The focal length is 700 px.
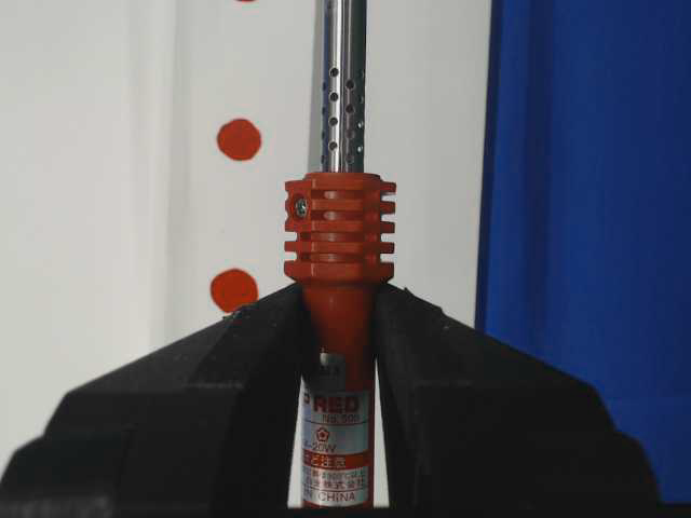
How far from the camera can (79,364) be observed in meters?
0.305

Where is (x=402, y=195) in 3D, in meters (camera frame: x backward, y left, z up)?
(-0.321, -0.028, 0.034)

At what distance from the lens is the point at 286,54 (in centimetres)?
30.9

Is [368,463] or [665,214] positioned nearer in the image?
[368,463]

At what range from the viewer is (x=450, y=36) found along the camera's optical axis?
32.1 centimetres

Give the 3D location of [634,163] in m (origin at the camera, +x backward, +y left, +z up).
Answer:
(-0.346, -0.145, 0.052)

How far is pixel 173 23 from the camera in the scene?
0.298m

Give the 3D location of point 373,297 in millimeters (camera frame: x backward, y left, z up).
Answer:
(-151, -7, -6)

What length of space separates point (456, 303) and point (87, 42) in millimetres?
198

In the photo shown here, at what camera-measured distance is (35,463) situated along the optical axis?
2.74 inches

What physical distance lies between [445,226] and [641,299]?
0.109 metres

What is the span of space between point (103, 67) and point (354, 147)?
18.5cm

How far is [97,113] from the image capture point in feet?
0.973

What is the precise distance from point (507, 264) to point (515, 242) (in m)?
0.011

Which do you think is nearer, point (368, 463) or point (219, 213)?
point (368, 463)

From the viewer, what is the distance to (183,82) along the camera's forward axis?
0.300m

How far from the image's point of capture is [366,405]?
152 mm

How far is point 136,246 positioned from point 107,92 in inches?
2.61

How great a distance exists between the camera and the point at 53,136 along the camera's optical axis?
0.967ft

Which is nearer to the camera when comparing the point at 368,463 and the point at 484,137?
the point at 368,463

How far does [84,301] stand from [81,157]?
0.203 feet
